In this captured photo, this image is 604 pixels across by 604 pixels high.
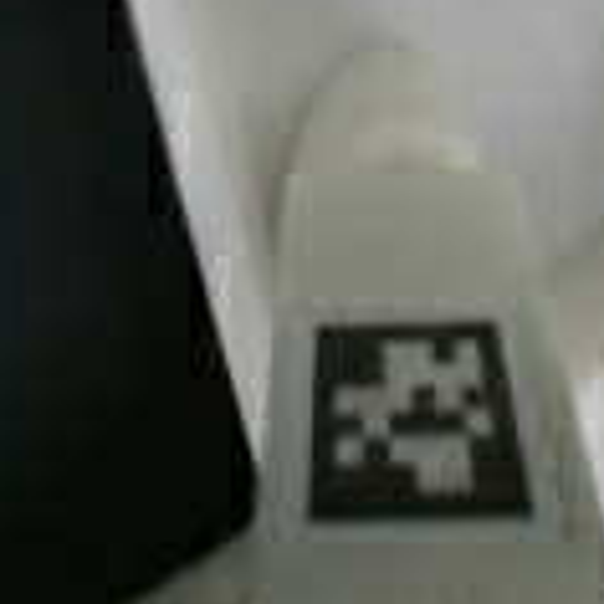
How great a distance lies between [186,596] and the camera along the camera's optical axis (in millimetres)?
155

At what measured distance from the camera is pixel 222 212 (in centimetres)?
11.3

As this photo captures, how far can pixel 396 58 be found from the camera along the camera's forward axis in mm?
133

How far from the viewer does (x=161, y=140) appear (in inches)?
5.54

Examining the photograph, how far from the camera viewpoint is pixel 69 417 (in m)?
0.15

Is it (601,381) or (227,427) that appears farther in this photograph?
(227,427)

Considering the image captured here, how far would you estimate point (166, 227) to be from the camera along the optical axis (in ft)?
0.47

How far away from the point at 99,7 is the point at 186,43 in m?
0.03

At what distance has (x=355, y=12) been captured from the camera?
0.14 metres

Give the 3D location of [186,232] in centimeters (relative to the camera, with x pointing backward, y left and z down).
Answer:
(-14.5, 2.0, -0.7)

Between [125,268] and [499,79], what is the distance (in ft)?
0.23

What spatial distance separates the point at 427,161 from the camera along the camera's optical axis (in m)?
0.12

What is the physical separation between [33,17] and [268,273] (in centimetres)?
4.7

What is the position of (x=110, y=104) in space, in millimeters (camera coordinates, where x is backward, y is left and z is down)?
(-139, 32, -19)

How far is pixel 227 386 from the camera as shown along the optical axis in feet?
0.50

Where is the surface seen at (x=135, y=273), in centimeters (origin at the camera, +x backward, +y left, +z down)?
(-14.6, 2.9, -0.3)

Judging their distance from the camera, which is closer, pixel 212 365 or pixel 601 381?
pixel 601 381

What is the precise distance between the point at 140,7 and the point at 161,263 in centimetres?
4.3

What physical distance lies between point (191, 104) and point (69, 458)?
0.06m

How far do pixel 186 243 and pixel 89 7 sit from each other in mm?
28

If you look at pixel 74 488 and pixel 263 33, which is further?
pixel 74 488
